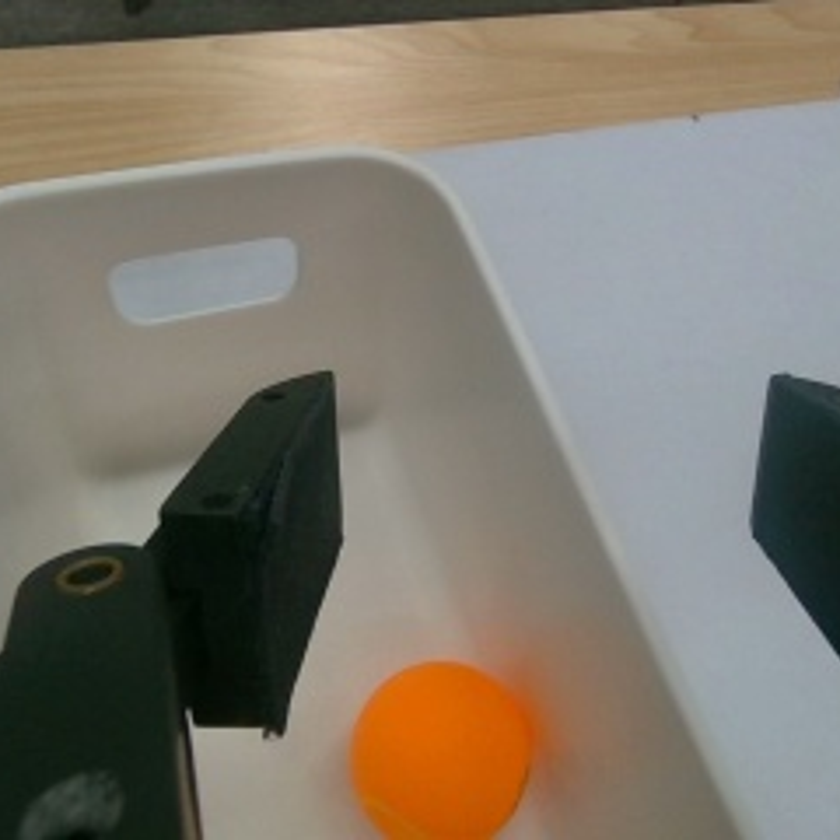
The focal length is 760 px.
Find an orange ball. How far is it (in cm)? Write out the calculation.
Pixel: (442, 743)
Opposite edges: (351, 750), (530, 750)
Size in the image = 530 - 351 = 179 px
Physical size ≈ 4.1 cm
Depth = focal length × physical size / size in the image = 760 × 4.1 / 179 = 17.4 cm
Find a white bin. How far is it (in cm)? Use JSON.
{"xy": [78, 400], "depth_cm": 18.2}
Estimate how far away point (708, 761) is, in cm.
11.1
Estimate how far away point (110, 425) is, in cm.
19.3
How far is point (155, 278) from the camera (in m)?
0.25
